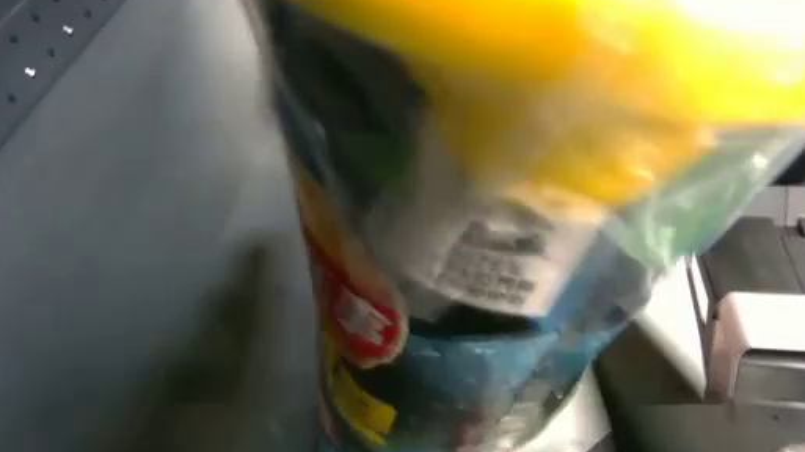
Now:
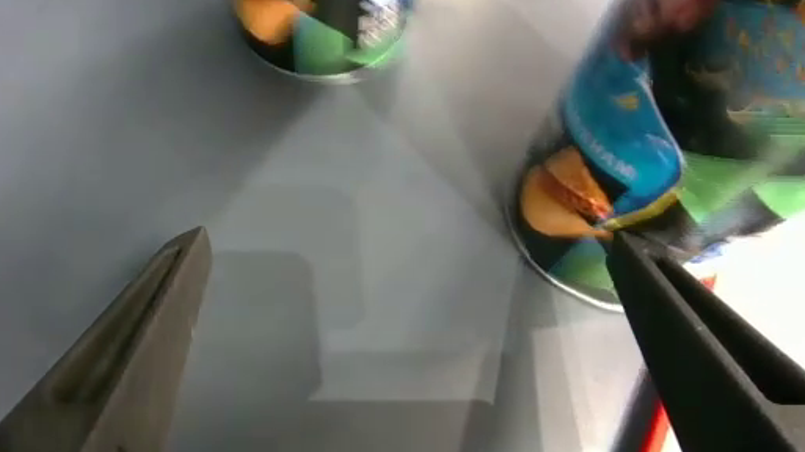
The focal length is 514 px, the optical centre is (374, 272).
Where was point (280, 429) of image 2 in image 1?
out of view
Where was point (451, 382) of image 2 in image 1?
out of view
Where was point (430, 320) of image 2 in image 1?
out of view
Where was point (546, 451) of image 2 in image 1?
out of view
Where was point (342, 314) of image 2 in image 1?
out of view
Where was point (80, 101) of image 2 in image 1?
out of view
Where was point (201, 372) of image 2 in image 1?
out of view
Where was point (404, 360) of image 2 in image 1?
out of view
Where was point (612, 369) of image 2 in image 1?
out of view
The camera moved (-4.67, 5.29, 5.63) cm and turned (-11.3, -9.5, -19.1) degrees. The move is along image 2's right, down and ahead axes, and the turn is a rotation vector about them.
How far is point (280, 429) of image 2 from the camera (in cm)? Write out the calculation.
In image 1: out of view, so can't triangulate
Depth by eye ≈ 13.4 cm
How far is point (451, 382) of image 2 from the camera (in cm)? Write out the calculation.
In image 1: out of view, so can't triangulate
Depth by eye ≈ 14.0 cm
